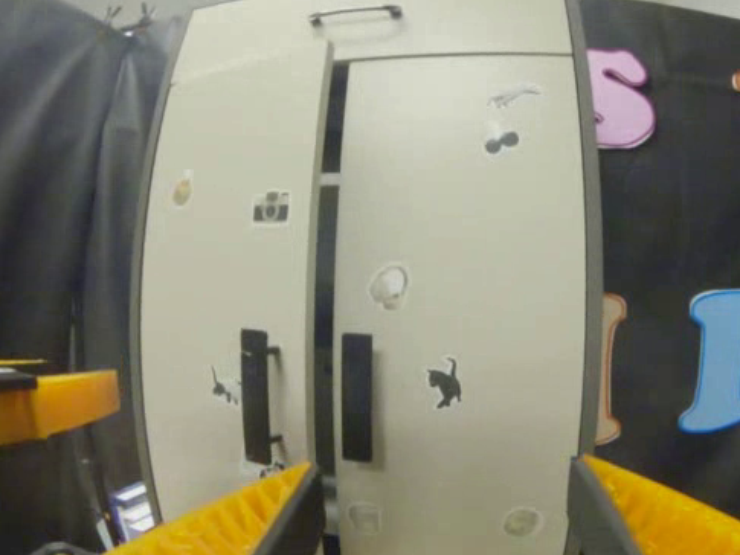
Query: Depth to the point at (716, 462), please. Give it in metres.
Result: 0.760 metres.
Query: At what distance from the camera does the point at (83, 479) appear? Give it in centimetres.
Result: 105.9 centimetres.
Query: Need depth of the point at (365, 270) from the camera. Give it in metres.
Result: 0.512 metres.
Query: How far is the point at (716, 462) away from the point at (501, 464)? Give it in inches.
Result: 26.3 inches.
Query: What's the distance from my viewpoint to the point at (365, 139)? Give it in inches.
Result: 20.5 inches.
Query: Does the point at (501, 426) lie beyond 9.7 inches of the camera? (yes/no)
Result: Yes.
